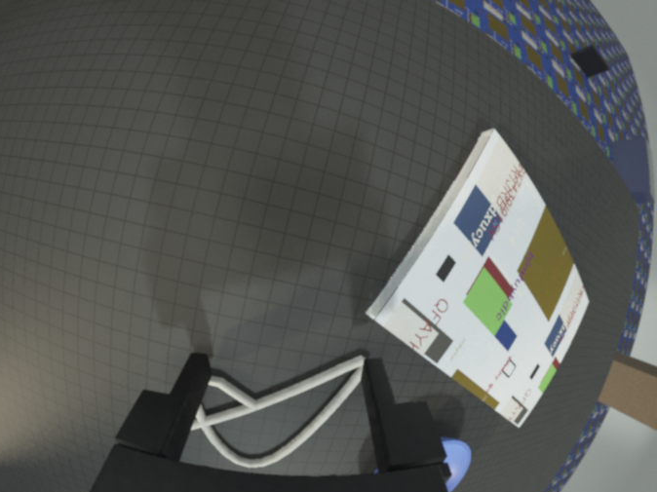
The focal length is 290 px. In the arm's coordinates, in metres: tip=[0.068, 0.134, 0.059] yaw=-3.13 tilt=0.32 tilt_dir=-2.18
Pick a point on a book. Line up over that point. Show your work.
Book: at (488, 285)
Where the gripper would land: (281, 355)
Offset right in the image: about 0.115 m
Offset up in the image: about 0.034 m
Image right, in the arm's axes = (cos(yaw), sin(yaw)) = (cos(-3.13), sin(-3.13)) = (-1.000, -0.012)
Image up, in the arm's axes = (-sin(yaw), cos(yaw)) = (0.012, -1.000)
Move = offset right * image right + offset up * image up = 0.115 * (-1.000, -0.012) + 0.034 * (0.012, -1.000) = (-0.115, -0.035) m
New position = tip + move = (0.068, 0.134) + (-0.115, -0.035) = (-0.047, 0.099) m
Length of the move = sqrt((-0.115)^2 + (-0.035)^2) = 0.120 m
Lined up before the move (within 0.02 m)? 0.120 >= 0.02, so no
